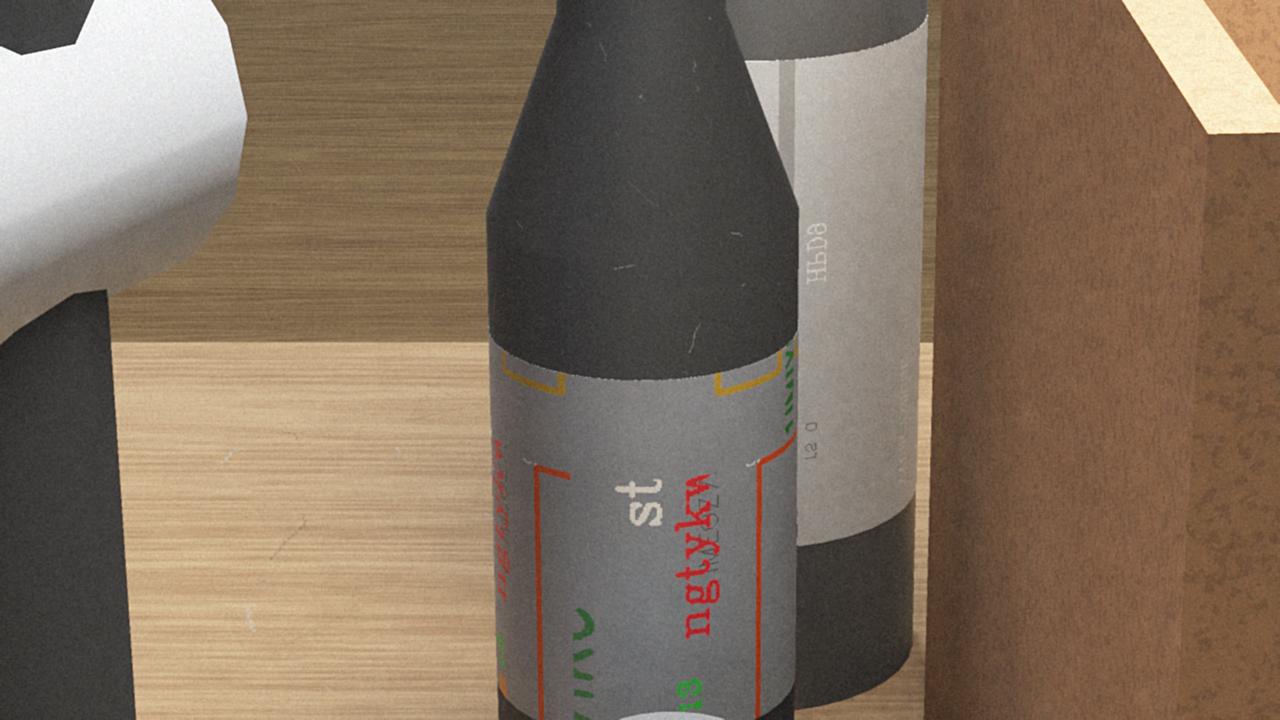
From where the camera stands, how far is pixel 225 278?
3.317 metres

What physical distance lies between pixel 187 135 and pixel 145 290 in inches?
109.93

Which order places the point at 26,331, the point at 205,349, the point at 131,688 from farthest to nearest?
the point at 205,349 → the point at 131,688 → the point at 26,331

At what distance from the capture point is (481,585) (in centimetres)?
83.7

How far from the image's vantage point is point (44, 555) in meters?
0.528

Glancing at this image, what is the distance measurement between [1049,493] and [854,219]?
0.168m

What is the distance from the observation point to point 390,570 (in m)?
0.845

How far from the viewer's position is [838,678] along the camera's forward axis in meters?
0.777

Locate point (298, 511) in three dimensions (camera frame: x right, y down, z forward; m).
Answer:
(-0.086, 0.038, 0.878)

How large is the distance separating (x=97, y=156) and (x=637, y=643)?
19.8 centimetres

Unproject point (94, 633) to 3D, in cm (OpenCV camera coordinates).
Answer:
(-8.4, 4.2, 53.9)

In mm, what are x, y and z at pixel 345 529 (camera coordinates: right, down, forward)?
(-73, 42, 868)

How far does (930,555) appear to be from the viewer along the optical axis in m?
0.745

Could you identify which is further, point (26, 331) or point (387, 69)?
point (387, 69)

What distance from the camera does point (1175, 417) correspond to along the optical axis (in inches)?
18.48

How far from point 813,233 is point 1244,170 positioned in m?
0.293

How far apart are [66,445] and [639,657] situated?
0.570 feet

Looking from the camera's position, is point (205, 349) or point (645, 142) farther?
point (205, 349)

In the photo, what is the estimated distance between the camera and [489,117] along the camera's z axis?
3784 mm

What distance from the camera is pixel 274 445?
3.013 ft

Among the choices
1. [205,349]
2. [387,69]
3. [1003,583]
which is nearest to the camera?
[1003,583]

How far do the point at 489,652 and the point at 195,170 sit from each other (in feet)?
0.957
